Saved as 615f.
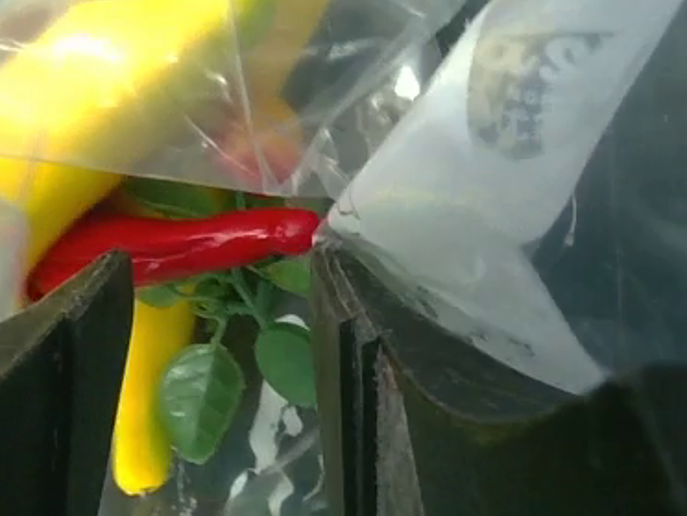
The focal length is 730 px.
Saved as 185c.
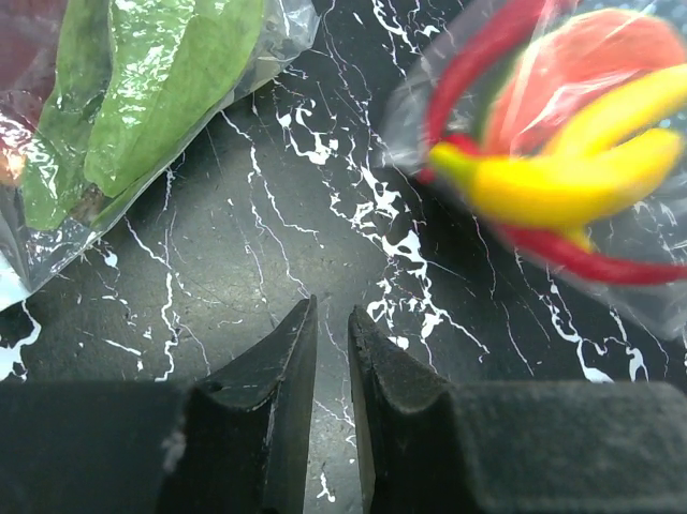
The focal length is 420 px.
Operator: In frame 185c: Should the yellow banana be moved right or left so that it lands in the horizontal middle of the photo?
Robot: Left.
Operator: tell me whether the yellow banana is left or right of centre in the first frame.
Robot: Left.
